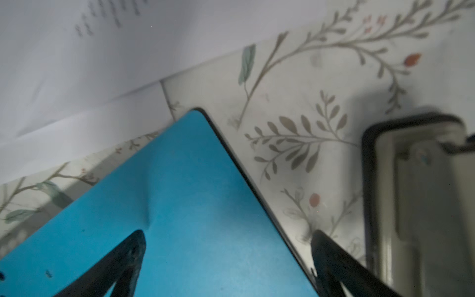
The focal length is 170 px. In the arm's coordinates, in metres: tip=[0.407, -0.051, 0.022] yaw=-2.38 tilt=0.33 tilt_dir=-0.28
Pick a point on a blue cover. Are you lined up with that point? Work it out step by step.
Blue cover: at (180, 205)
Where the gripper would land: (229, 231)
Offset right in the image ≈ -0.029 m
Offset up in the image ≈ 0.015 m
Image right, in the arm's axes = (cos(yaw), sin(yaw)) = (cos(-2.38), sin(-2.38)) = (-0.724, -0.690)
Image up, in the arm's axes = (-sin(yaw), cos(yaw)) = (0.690, -0.724)
Move = offset right * image right + offset up * image up = -0.029 * (-0.724, -0.690) + 0.015 * (0.690, -0.724) = (0.031, 0.009) m
Target = tip + move = (0.407, -0.051) + (0.031, 0.009) = (0.438, -0.042) m
Length of the move = sqrt(0.031^2 + 0.009^2) = 0.032 m
Lined up (within 0.02 m)? 0.032 >= 0.02, so no
